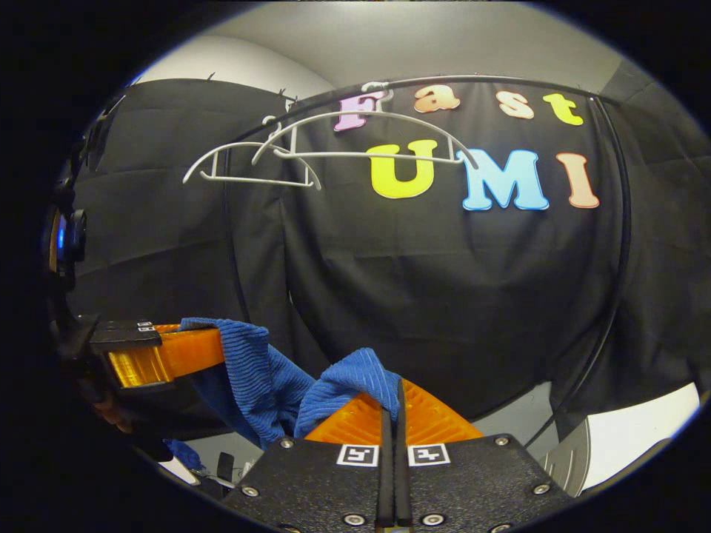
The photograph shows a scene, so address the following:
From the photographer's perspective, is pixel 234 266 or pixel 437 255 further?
pixel 437 255

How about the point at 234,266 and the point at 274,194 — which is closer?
the point at 234,266

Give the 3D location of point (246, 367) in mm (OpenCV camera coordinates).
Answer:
(-82, 81, 146)

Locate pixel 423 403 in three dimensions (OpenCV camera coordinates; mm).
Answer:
(32, 82, 102)

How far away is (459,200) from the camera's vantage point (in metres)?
0.78

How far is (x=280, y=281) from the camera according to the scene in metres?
1.04

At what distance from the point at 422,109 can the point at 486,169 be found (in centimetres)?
45.5

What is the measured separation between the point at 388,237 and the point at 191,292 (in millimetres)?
821

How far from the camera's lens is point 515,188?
69.7 cm

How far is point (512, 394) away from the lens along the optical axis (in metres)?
0.77

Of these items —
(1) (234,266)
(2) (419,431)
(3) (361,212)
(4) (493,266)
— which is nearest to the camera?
(2) (419,431)

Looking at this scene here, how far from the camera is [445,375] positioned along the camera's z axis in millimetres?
796

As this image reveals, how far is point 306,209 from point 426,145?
59.5 centimetres

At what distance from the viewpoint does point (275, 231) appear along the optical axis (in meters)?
1.05

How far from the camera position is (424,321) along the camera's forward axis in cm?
81.4

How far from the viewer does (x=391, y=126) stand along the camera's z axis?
2.916ft

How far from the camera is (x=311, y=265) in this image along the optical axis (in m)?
1.03

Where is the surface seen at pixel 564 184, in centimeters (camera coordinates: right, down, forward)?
(79.3, -38.1, 60.4)

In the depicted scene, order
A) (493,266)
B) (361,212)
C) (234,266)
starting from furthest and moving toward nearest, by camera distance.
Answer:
(361,212) → (493,266) → (234,266)

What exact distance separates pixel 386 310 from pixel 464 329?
0.30 meters

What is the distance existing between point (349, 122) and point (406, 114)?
0.28 m

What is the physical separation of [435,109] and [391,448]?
1207mm

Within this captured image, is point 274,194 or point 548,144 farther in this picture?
point 274,194
